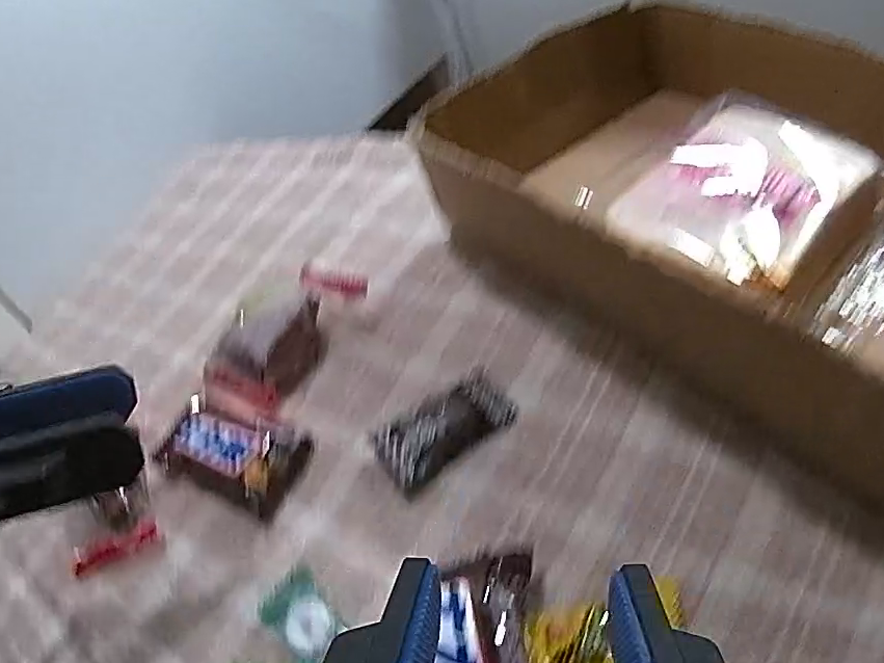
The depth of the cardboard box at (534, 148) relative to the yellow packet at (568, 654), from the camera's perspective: farther.
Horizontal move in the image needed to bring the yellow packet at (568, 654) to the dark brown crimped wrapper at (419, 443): left.
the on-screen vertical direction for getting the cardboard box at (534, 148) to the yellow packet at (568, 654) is down
